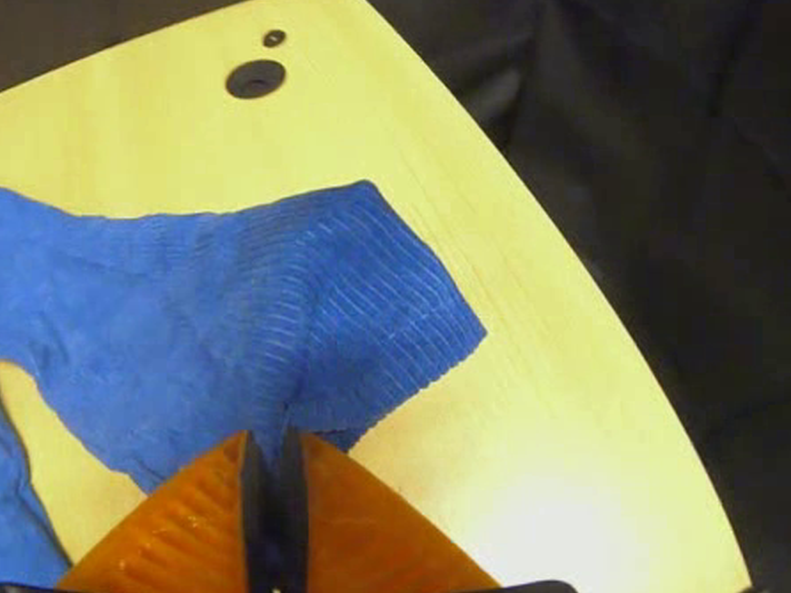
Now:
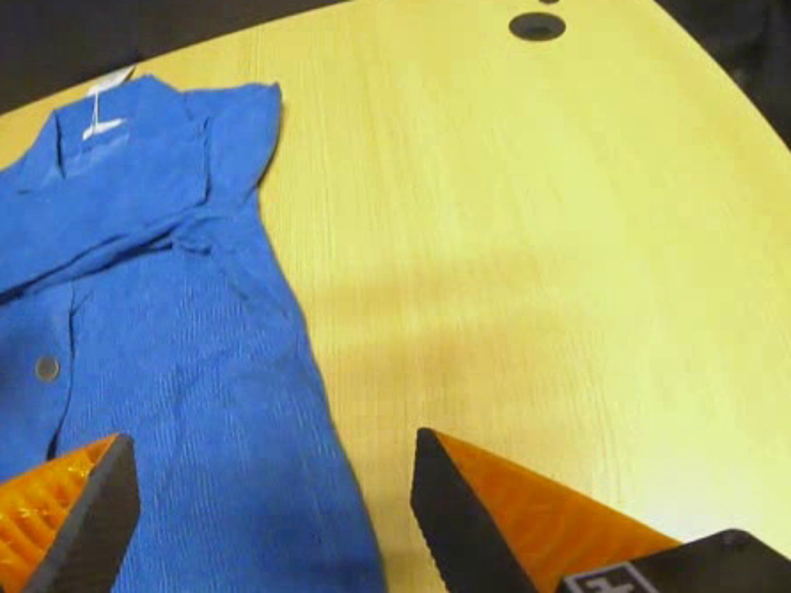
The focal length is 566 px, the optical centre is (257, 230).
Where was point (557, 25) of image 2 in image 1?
[277, 74]
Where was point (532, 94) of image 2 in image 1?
[244, 163]
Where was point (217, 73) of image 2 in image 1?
out of view
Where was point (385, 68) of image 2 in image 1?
[92, 145]
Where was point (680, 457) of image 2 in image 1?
hidden
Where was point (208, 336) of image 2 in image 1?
out of view
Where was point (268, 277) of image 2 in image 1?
out of view
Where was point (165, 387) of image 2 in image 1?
out of view
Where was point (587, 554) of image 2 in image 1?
on the gripper
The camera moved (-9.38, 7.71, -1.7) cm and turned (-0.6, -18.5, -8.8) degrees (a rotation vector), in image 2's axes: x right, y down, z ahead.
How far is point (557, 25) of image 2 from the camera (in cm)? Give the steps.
In image 1: (277, 74)
Lens distortion: too large to triangulate
Estimated depth ~ 45.0 cm
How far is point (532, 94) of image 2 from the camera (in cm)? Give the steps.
In image 1: (244, 163)
Lens distortion: too large to triangulate
Estimated depth ~ 41.1 cm
